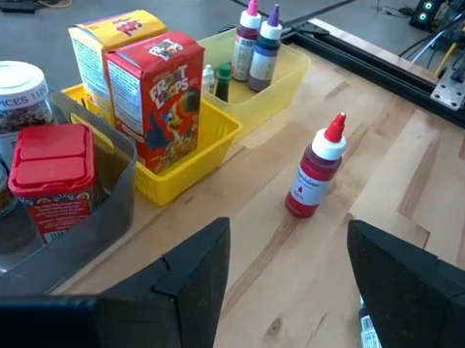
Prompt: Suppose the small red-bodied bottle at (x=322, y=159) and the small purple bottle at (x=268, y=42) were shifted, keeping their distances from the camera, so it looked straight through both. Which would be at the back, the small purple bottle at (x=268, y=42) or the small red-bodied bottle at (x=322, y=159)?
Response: the small purple bottle

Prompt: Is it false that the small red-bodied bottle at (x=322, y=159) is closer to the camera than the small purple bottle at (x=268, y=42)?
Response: no

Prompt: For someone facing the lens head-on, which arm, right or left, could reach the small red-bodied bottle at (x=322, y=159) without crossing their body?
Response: left

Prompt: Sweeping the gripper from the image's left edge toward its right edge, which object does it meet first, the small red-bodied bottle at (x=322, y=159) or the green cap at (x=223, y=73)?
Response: the green cap

